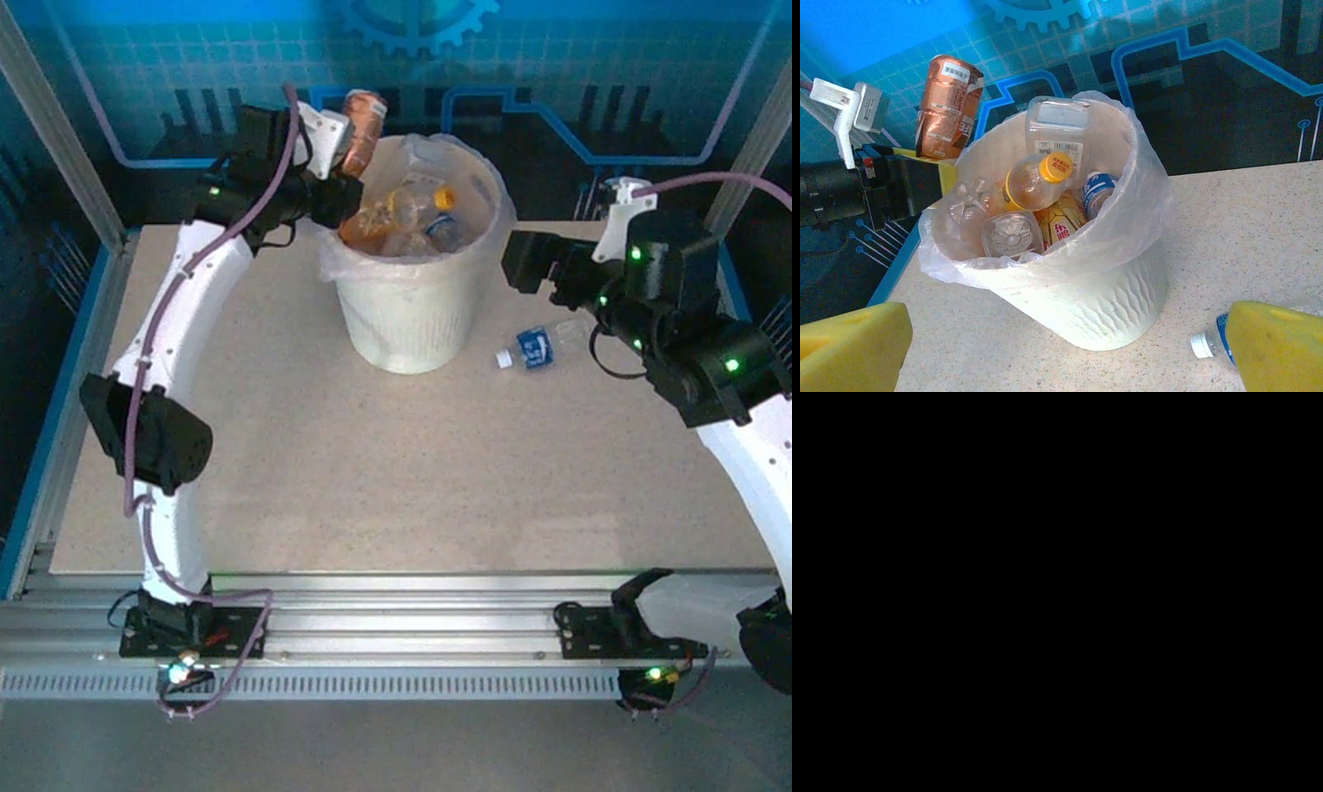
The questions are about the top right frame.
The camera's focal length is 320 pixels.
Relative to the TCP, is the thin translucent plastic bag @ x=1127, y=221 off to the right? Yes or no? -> Yes.
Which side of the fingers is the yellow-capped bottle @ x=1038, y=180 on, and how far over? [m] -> Left 0.029 metres.
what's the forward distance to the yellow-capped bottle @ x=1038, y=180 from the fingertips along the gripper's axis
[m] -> Around 0.251 metres.
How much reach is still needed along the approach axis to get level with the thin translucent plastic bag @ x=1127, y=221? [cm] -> Around 17.7 centimetres.
